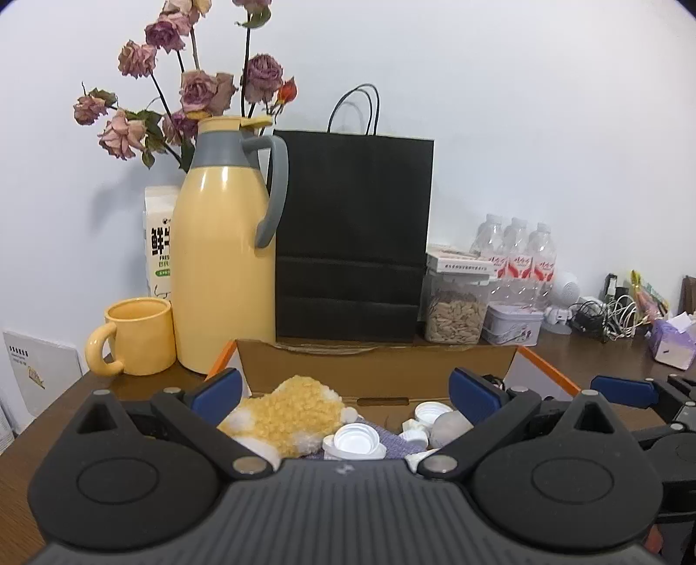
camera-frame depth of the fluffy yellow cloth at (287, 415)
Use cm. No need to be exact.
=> 20 cm.
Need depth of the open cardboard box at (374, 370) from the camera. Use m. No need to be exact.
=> 0.34 m.
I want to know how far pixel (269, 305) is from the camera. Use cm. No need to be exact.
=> 40 cm.
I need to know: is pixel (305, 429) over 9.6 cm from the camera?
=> Yep.
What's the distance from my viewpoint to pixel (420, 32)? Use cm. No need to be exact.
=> 49 cm.
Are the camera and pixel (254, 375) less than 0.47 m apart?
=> Yep.
